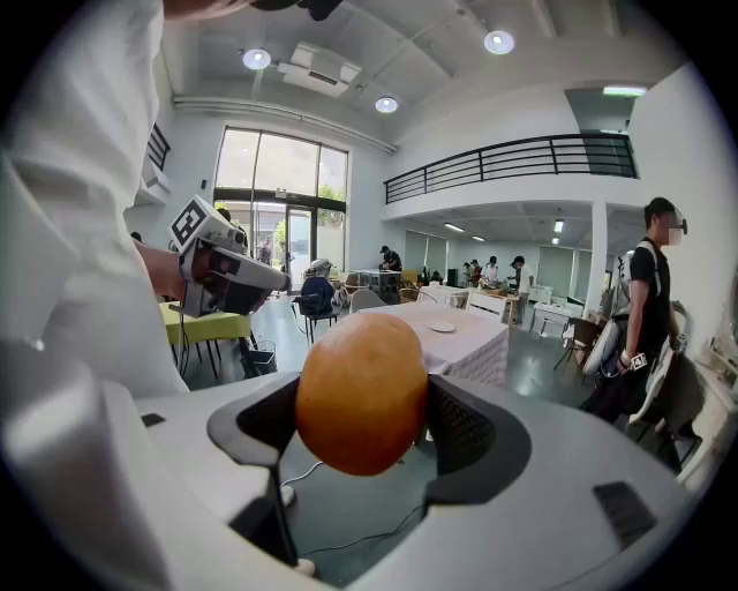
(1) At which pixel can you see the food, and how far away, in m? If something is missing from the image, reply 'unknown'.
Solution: <361, 393>, 0.08m
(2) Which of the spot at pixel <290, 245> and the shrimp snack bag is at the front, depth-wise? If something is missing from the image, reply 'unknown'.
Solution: unknown
